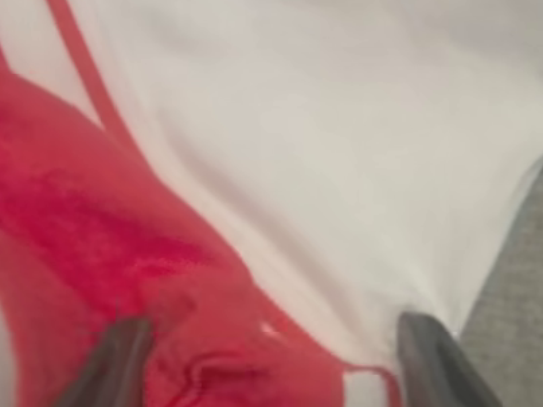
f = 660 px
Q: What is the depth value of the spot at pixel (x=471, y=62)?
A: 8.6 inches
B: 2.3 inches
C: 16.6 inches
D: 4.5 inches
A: D
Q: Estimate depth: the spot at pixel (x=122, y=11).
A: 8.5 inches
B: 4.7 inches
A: B
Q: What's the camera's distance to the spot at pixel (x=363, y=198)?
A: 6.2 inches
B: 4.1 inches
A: B
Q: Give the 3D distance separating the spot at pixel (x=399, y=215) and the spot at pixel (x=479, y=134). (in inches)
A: 0.8 inches
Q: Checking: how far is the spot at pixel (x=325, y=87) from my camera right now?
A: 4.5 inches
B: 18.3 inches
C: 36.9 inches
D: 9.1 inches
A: A
